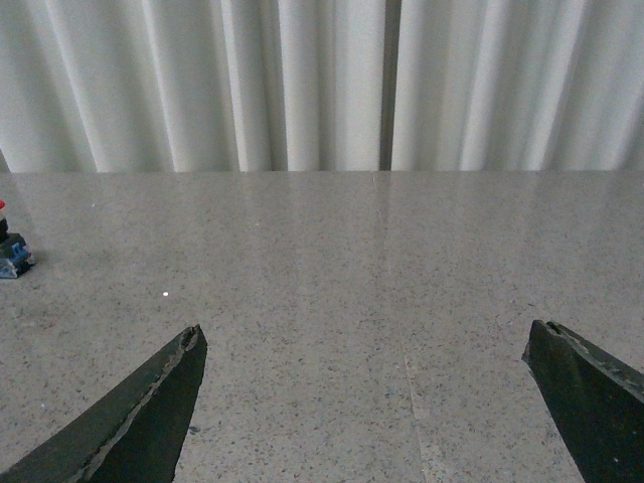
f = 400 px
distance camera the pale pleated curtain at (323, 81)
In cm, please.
I'd estimate 65.8cm.

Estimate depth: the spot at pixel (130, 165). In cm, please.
It's about 74.2cm away.

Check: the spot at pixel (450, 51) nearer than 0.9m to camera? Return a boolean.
True

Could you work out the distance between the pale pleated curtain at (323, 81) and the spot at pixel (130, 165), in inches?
About 15.3in.

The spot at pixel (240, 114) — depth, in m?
Close to 0.663m.

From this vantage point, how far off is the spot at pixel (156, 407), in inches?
The depth is 3.0in.

